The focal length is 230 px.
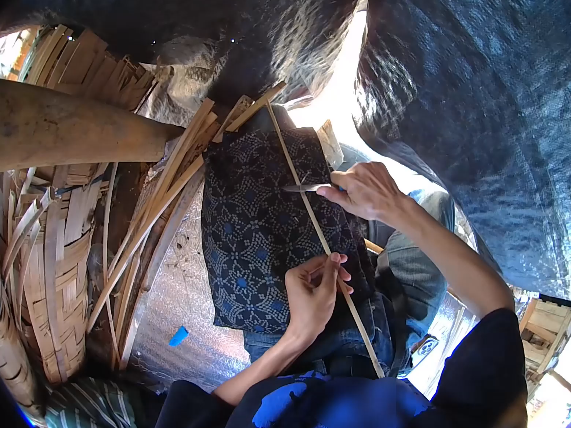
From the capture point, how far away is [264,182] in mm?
322

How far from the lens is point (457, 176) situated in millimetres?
279

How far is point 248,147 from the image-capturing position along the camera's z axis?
33.3 centimetres

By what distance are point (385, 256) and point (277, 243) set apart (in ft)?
0.81

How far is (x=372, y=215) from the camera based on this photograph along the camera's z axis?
0.33 meters

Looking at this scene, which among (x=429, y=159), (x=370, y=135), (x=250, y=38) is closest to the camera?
(x=250, y=38)

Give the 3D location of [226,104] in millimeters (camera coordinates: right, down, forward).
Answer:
(-115, -207, 386)

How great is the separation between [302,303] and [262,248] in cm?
9.5

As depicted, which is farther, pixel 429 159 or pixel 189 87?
pixel 189 87

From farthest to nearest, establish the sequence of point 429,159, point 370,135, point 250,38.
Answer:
point 370,135 → point 429,159 → point 250,38

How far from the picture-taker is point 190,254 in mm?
463

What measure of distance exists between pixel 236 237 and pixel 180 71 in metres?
0.45

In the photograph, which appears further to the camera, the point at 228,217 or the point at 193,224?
the point at 193,224

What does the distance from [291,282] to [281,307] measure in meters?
0.06

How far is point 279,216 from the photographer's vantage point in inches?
12.53

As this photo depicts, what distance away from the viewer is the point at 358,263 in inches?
13.04

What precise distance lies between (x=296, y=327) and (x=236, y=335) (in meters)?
0.29

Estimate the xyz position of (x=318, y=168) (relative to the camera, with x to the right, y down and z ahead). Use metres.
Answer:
(0.054, -0.073, 0.358)

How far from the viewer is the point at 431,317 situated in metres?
0.34

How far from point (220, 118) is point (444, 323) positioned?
80.9cm

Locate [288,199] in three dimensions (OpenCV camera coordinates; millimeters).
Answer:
(4, -21, 331)

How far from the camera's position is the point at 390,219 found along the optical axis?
309mm

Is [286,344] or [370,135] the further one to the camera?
[370,135]
